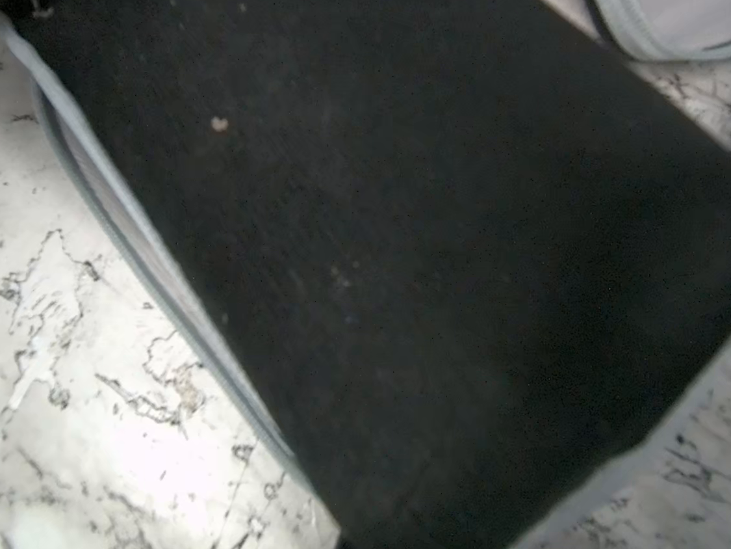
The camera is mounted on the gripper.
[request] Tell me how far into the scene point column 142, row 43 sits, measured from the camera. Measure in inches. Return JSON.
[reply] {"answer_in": 4.4}
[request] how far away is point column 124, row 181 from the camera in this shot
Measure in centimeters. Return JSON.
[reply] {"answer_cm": 10.8}
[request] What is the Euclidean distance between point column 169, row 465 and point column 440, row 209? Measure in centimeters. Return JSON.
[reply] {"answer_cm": 8.9}
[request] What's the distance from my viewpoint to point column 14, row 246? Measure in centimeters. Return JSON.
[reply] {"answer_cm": 13.4}
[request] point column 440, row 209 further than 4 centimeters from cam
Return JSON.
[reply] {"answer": true}
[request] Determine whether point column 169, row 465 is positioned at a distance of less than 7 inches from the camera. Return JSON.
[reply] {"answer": true}
